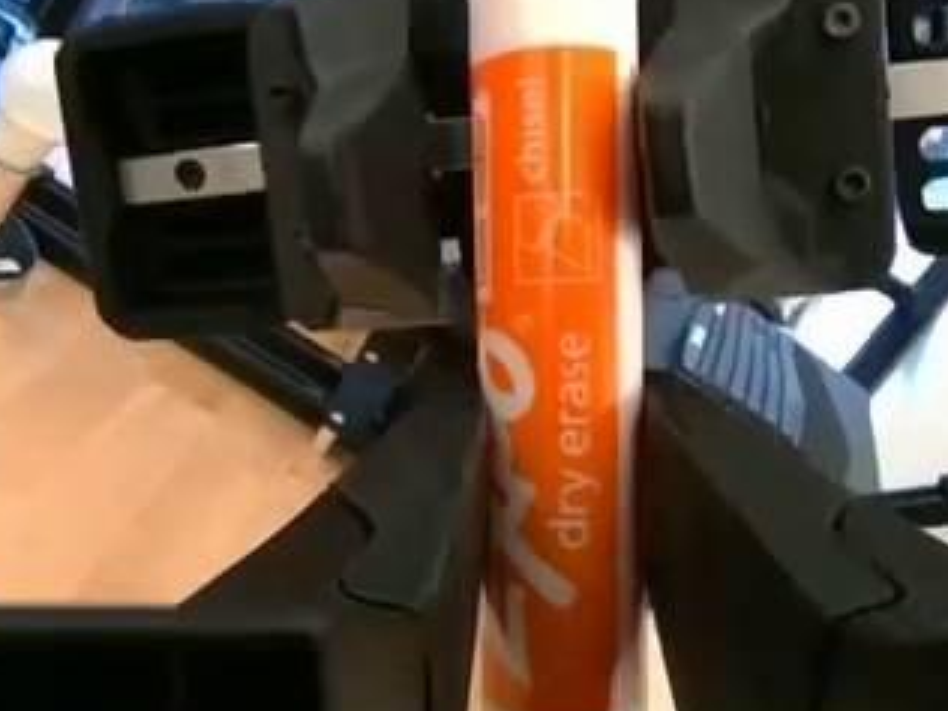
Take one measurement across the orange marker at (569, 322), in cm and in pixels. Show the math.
Real span ~ 1.6 cm
Opposite edges: (477, 324), (639, 321)
Apparent span = sqrt((639 - 477)**2 + (324 - 321)**2) = 162 px
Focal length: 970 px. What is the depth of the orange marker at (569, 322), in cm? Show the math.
Distance = focal length * real span / apparent span = 970 * 1.6 / 162 = 9.6 cm
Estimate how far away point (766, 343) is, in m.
1.119
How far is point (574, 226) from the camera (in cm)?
9.5
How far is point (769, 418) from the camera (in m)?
0.890
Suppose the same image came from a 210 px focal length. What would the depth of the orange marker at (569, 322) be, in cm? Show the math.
Distance = focal length * real span / apparent span = 210 * 1.6 / 162 = 2.1 cm
